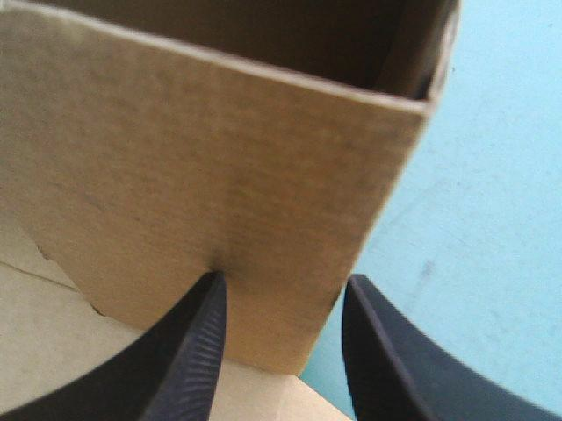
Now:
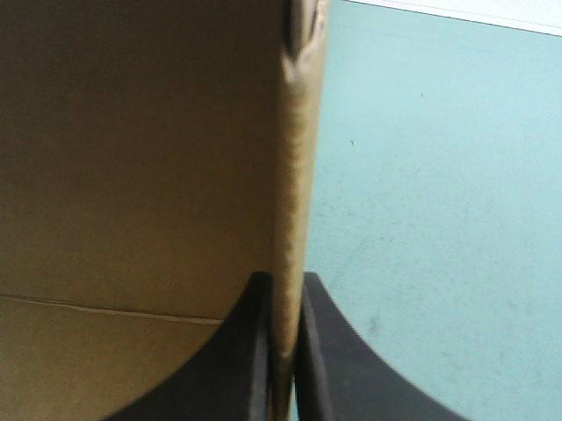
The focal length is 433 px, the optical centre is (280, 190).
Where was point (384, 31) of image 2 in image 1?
out of view
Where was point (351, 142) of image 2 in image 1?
[452, 70]
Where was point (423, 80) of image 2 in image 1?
[556, 6]
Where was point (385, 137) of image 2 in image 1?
[492, 69]
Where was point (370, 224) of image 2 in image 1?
[449, 166]
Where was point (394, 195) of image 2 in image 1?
[485, 139]
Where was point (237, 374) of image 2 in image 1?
on the gripper
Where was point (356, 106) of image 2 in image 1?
[469, 27]
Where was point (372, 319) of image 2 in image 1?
[427, 263]
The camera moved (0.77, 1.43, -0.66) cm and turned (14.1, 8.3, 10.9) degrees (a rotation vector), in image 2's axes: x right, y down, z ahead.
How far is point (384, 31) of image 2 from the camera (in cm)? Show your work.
Same point in image 1: out of view, so can't triangulate
Estimated depth ≈ 43.5 cm
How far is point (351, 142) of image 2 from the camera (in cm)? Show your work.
Same point in image 1: (452, 70)
Lens distortion: small
Without the rotation = (452, 70) rotated by (-14.1, -8.3, -10.9) degrees = (364, 160)
Parallax in y = 160 - 142 = 18 px
Pixels from centre = 160 - 190 = -30 px
Depth = (focal length * move down - pixels from centre * move ahead) / parallax = (433 * 1.43 - (-30) * (-0.66)) / 18 = (619.19 - 19.8) / 18 = 599.39 / 18 = 33.3 cm
